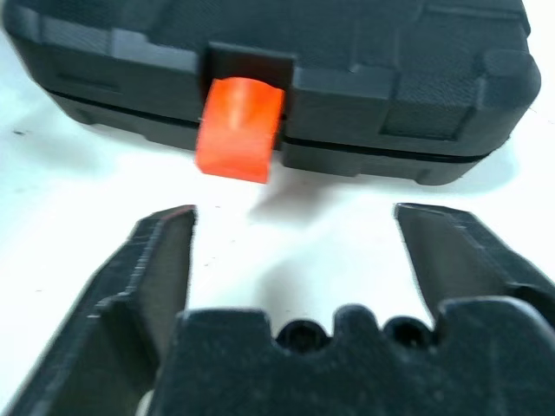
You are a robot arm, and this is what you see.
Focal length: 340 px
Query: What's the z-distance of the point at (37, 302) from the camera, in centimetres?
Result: ~14.1 cm
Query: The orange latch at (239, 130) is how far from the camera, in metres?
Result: ~0.133 m
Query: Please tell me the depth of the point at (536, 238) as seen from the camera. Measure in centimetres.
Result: ~16.6 cm
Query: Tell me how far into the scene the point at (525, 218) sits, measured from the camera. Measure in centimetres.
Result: ~17.1 cm
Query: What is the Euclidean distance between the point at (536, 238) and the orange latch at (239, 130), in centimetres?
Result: ~15.3 cm
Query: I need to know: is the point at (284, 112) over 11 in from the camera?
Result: No
